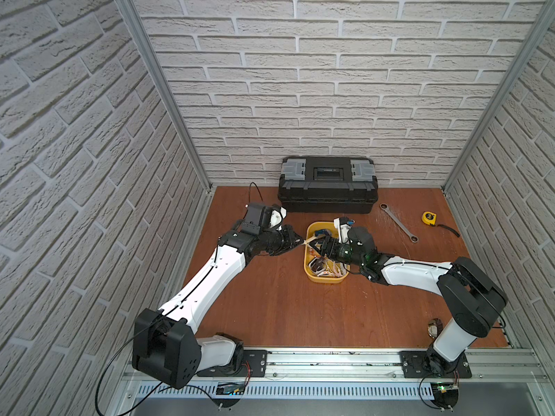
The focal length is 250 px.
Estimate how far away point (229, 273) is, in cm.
51.9
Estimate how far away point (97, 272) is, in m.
0.637
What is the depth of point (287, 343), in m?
0.799
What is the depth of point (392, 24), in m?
0.751
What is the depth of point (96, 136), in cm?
62.2
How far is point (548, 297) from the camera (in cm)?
72.4
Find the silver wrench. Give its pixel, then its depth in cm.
(384, 206), 114.7 cm
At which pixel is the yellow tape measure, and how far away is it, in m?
(429, 217), 1.088 m
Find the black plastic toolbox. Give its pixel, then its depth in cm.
(317, 184), 99.6 cm
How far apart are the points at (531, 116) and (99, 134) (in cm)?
123.3
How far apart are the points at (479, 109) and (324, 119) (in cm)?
59.9
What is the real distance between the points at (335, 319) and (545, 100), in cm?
92.3
